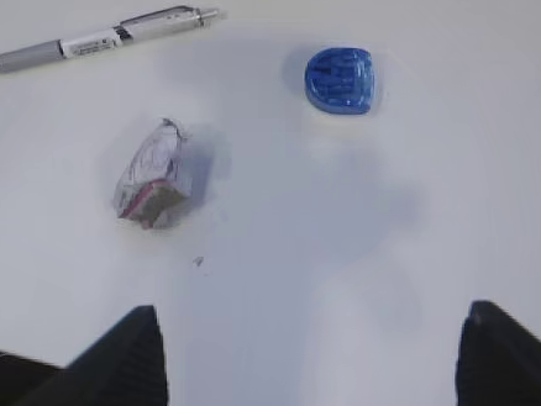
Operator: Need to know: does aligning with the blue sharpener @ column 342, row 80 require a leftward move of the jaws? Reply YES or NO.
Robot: NO
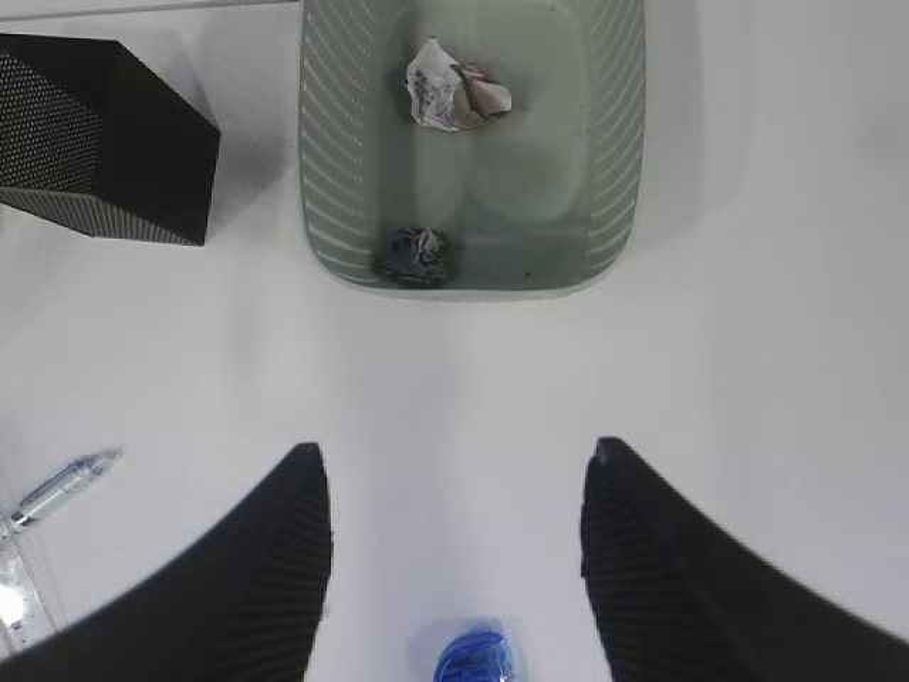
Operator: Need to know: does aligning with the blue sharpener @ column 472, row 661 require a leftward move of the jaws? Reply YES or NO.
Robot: NO
